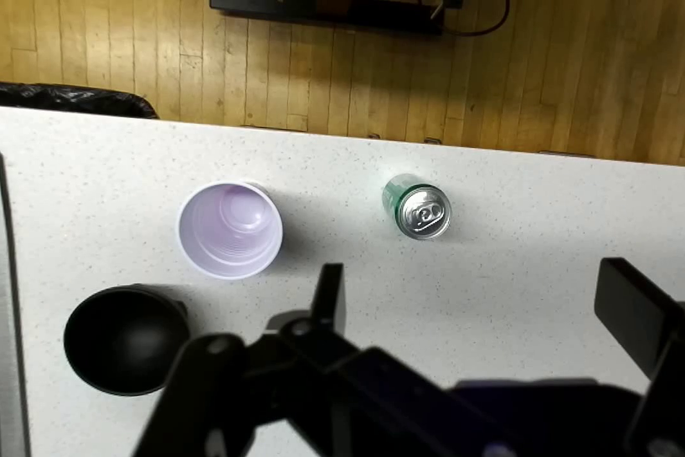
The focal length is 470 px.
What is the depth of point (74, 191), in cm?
50.2
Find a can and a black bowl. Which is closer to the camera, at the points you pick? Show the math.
Can: pixel (414, 201), depth ~ 45.8 cm
Black bowl: pixel (125, 329), depth ~ 50.6 cm
Depths: 45.8 < 50.6
Answer: can
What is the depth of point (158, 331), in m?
0.514
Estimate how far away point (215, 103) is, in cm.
134.4
